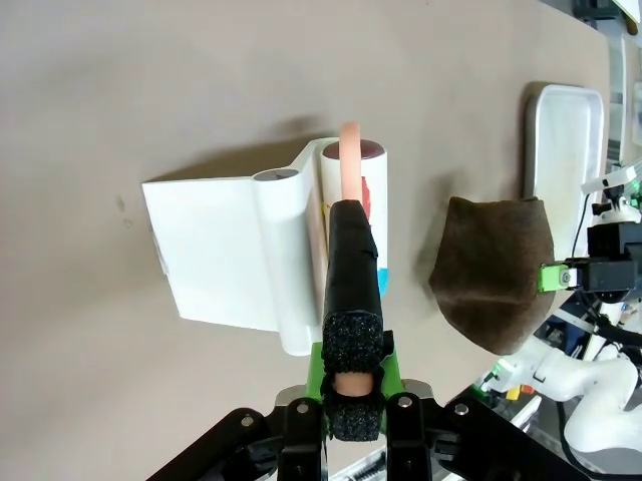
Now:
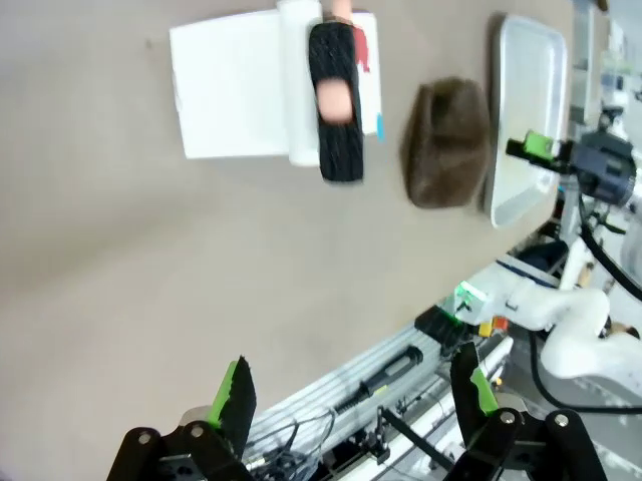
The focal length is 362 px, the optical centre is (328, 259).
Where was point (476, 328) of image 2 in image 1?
[504, 394]
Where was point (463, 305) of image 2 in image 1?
[491, 375]
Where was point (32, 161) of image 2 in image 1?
[24, 326]
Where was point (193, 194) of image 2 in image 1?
[191, 348]
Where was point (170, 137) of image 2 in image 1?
[159, 298]
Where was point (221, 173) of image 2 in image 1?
[218, 325]
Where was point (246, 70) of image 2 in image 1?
[227, 246]
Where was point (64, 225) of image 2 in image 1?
[66, 380]
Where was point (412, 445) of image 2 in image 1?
out of view
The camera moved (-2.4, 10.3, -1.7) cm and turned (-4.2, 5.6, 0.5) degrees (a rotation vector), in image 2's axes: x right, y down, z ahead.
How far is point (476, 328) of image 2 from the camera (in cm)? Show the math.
Same point in image 1: (504, 394)
Lens distortion: too large to triangulate
Depth by eye ≈ 102.1 cm
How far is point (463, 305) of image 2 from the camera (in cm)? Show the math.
Same point in image 1: (491, 375)
Lens distortion: too large to triangulate
Depth by eye ≈ 88.4 cm
